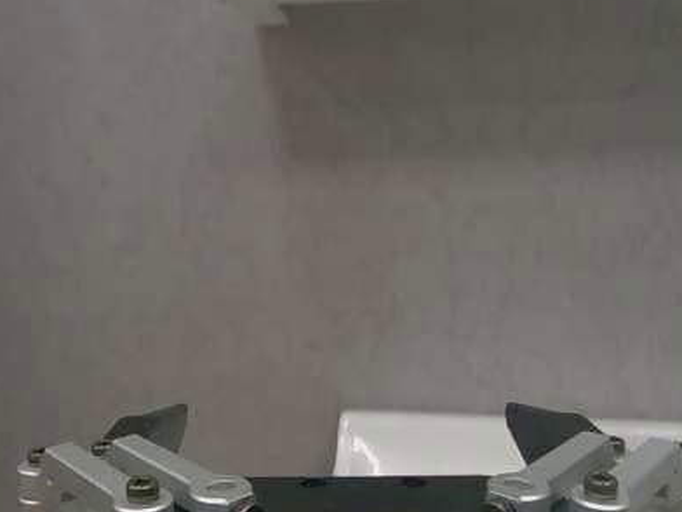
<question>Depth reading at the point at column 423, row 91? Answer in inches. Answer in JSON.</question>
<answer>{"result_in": 23.5}</answer>
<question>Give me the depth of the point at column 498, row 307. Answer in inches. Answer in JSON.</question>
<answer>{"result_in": 24.7}</answer>
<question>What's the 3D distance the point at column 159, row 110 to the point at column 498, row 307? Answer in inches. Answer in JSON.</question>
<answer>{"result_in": 14.2}</answer>
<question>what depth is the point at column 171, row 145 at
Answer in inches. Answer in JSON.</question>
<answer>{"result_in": 25.0}</answer>
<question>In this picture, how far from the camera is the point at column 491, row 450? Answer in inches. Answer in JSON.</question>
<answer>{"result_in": 24.5}</answer>
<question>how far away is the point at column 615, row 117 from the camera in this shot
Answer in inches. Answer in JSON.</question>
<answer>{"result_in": 23.0}</answer>
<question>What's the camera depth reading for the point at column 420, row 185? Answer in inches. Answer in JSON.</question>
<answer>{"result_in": 24.2}</answer>
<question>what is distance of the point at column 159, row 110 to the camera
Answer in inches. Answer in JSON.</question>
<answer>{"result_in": 24.8}</answer>
